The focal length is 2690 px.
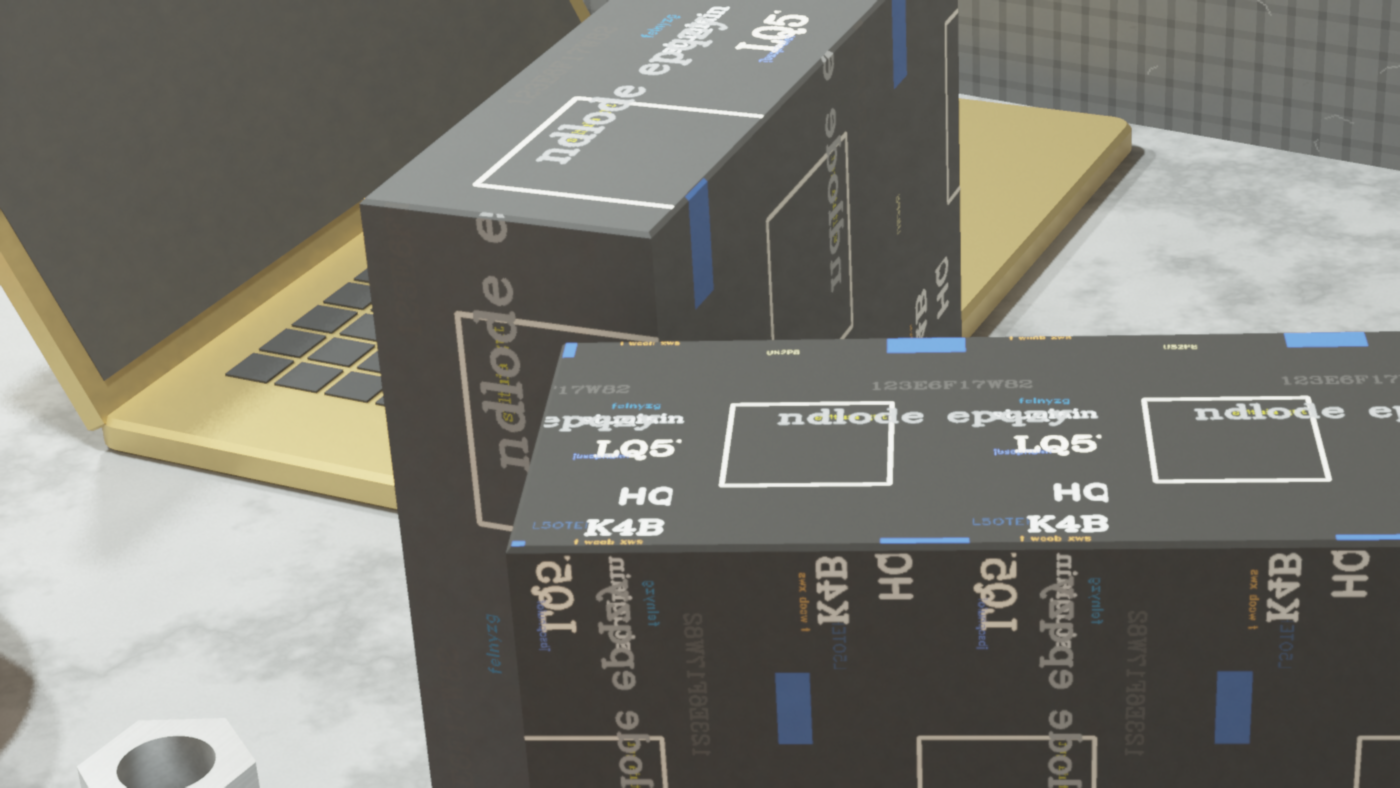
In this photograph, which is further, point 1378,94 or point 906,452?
point 1378,94

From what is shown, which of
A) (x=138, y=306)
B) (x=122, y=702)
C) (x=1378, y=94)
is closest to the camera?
(x=122, y=702)

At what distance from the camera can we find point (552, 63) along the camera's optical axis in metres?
0.534

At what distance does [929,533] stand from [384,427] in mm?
466

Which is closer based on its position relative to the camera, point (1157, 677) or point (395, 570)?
point (1157, 677)

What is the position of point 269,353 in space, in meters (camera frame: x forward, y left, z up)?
(0.878, 0.140, 0.013)

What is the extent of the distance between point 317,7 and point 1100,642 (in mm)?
648

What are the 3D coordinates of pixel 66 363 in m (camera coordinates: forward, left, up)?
(0.839, 0.197, 0.009)

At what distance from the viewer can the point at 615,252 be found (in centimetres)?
46.3

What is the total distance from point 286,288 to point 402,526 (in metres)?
0.426

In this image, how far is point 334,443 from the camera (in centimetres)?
82.1

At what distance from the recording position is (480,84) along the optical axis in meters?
1.036

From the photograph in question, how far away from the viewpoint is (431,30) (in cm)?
102.2

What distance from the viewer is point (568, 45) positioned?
1.782 feet

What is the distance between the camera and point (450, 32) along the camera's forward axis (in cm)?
103.1

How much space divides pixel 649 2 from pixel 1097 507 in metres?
0.215

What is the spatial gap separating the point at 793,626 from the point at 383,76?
639mm

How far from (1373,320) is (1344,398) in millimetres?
489

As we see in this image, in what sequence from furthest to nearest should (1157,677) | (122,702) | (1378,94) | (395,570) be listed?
(1378,94)
(395,570)
(122,702)
(1157,677)

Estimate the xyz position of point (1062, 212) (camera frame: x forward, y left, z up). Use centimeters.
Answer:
(95.1, -12.8, 6.4)

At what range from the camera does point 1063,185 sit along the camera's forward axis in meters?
0.964

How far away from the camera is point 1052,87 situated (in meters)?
1.056
